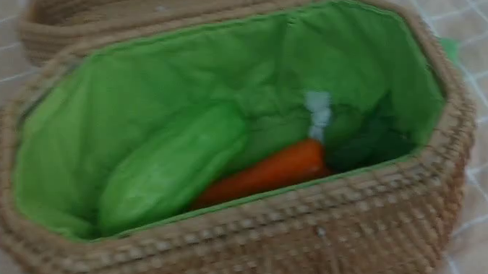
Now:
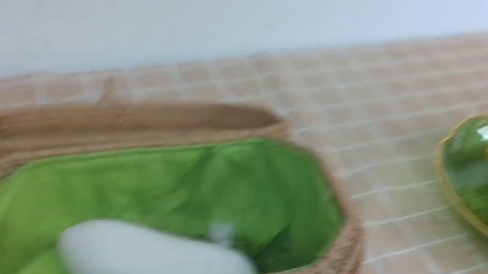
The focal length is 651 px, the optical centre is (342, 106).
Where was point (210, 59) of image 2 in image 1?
out of view
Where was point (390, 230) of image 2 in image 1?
out of view
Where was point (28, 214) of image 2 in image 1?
[108, 105]
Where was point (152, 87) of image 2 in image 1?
out of view
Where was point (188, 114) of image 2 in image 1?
out of view
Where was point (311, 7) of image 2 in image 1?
out of view
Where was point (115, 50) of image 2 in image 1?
out of view
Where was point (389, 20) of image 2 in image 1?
out of view
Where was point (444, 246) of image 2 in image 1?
out of view
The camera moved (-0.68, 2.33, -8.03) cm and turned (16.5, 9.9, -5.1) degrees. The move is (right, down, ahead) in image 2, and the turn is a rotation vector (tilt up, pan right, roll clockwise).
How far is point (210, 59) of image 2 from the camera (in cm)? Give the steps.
Same point in image 1: out of view, so can't triangulate
Depth by eye ≈ 85.4 cm
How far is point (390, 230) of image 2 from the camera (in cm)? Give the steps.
Same point in image 1: out of view, so can't triangulate
Depth by eye ≈ 64.2 cm
